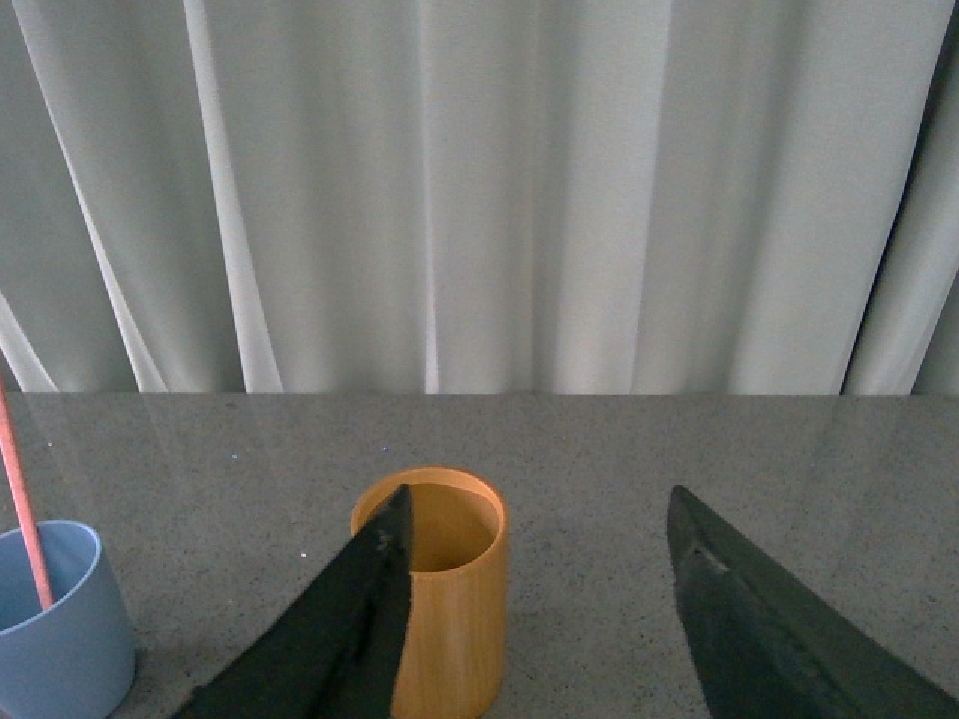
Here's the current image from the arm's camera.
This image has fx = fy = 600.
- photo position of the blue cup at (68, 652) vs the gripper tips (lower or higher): lower
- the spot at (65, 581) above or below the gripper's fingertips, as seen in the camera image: below
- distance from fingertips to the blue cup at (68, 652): 32.3 centimetres
